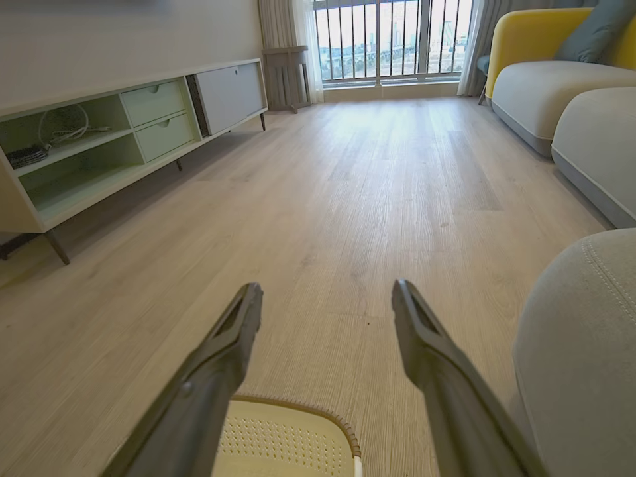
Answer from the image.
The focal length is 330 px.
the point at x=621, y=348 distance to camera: 0.29 m.
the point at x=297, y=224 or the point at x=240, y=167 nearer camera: The point at x=297, y=224.
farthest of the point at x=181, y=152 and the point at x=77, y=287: The point at x=181, y=152.
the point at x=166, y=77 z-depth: 1.54 m.
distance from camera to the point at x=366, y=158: 1.86 m.
